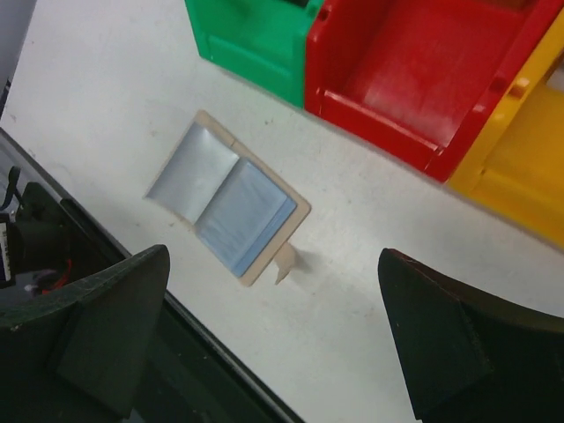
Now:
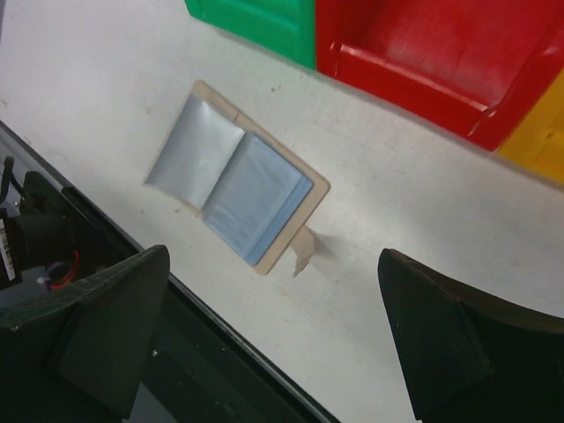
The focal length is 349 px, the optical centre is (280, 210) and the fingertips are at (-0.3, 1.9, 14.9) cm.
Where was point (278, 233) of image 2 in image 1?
[263, 248]
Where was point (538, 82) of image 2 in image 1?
[471, 130]
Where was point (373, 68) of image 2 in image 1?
[350, 111]
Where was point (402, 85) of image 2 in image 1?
[373, 126]
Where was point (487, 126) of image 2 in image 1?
[437, 162]
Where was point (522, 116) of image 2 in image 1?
[462, 155]
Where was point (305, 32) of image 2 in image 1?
[296, 78]
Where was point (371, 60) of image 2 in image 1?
[349, 104]
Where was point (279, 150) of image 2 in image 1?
[269, 174]
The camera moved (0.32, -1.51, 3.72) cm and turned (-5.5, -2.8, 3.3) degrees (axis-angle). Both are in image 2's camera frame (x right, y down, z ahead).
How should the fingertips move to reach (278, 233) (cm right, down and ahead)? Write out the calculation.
Same point in image 1: (263, 248)
Lens distortion: small
With the camera's turn undone = (263, 248) rotated by (5.5, 2.8, -3.3) degrees = (281, 215)
Disparity in y = 215 - 233 = -18 px
Pixels from centre = 215 - 210 = 5 px
Depth = (focal length × move down - pixels from centre × move ahead) / disparity = (349 × (-1.51) - 5 × 3.72) / (-18) = (-526.99 - 18.6) / (-18) = -545.59 / (-18) = 30.3 cm
Right of the camera = (x - centre x) × depth / focal length = (278 - 280) × 30.3 / 349 = -0.2 cm
Down from the camera = (y - centre y) × depth / focal length = (233 - 210) × 30.3 / 349 = 2.0 cm
From the fingertips = (right, down, depth) - fingertips = (-0.2, 2.0, 30.3) - (-0.3, 1.9, 14.9) = (0.1, 0.1, 15.4) cm
Between the fingers? no
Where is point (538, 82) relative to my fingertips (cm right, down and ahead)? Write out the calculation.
Same point in image 1: (471, 130)
Lens distortion: small
With the camera's turn undone = (471, 130) rotated by (5.5, 2.8, -3.3) degrees = (494, 79)
Disparity in x = 494 - 538 = -44 px
Pixels from centre = 494 - 280 = 214 px
Depth = (focal length × move right - pixels from centre × move ahead) / disparity = (349 × 0.32 - 214 × 3.72) / (-44) = (111.68 - 796.08) / (-44) = -684.4 / (-44) = 15.6 cm
Right of the camera ≈ 11.8 cm
Down from the camera ≈ -5.8 cm
From the fingertips = (right, down, depth) - fingertips = (11.8, -5.8, 15.6) - (-0.3, 1.9, 14.9) = (12.1, -7.7, 0.7) cm
Between the fingers? no
